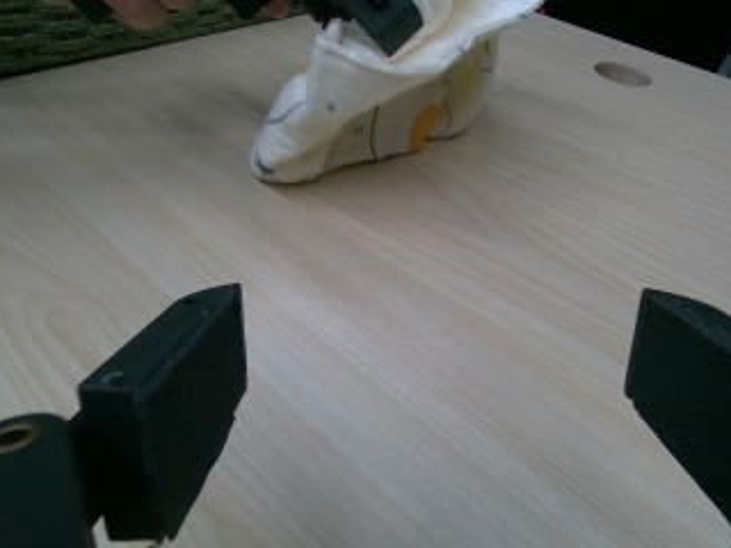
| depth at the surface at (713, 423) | 2.9 in. |
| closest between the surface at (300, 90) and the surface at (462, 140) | The surface at (300, 90). |
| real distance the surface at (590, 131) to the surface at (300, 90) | 8.3 in. |
